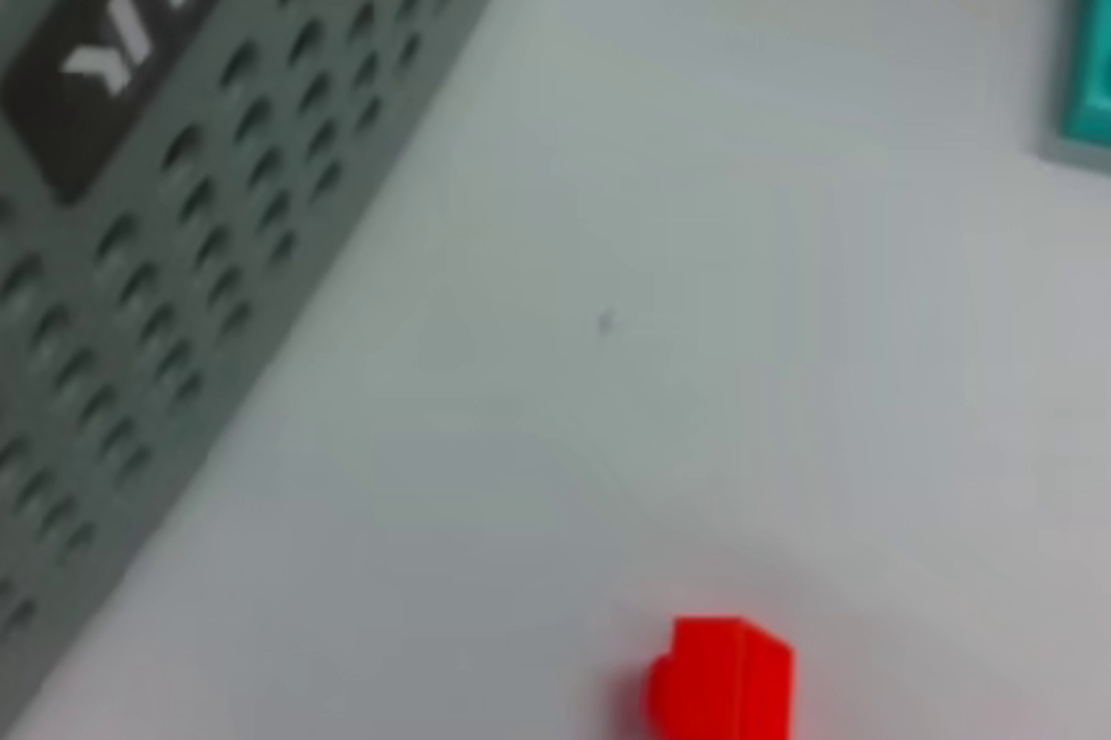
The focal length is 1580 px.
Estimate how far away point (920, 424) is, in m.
0.215
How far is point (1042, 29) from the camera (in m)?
0.237
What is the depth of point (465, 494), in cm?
21.4
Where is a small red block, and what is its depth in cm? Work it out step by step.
Position in the image: (722, 691)
Edge pixels: (645, 694), (793, 694)
Apparent size = 793 - 645 = 148 px
Actual size ≈ 1.8 cm
Distance = focal length × actual size / apparent size = 1580 × 1.8 / 148 = 19.2 cm
